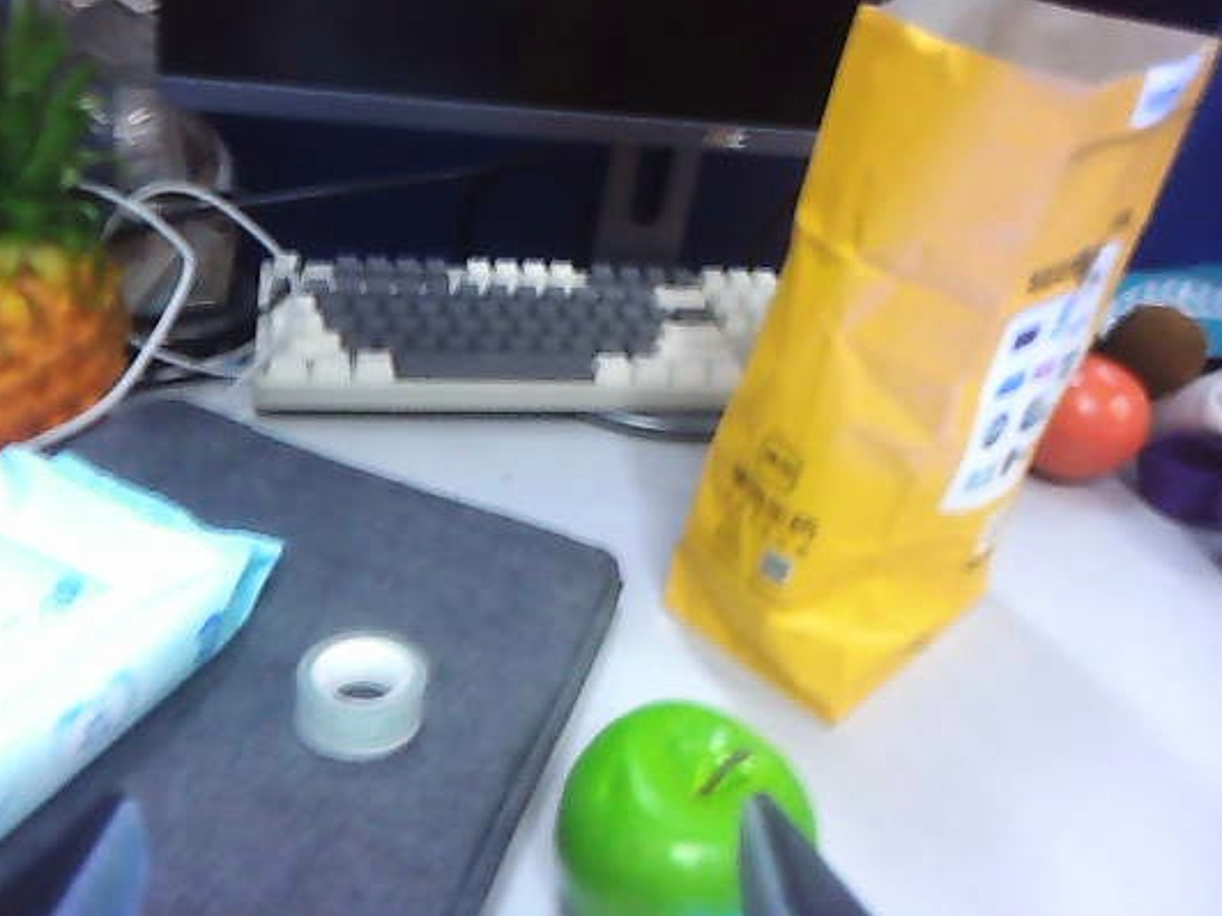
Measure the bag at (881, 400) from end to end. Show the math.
Actual span ~ 30.0 cm
Endpoints: (766, 673), (1049, 6)
Span in the image = sqrt((1049 - 766)**2 + (673 - 6)**2) = 725 px
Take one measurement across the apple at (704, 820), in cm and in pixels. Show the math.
Actual span ~ 7.7 cm
Endpoints: (558, 820), (813, 820)
Span in the image = 813 - 558 = 255 px
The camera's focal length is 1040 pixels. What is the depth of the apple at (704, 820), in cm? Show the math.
Depth = focal length * actual span / span in the image = 1040 * 7.7 / 255 = 31.4 cm
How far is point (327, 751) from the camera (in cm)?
36.1
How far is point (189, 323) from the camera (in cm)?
61.9
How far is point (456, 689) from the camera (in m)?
0.40
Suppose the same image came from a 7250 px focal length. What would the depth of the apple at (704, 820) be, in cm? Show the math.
Depth = focal length * actual span / span in the image = 7250 * 7.7 / 255 = 218.9 cm
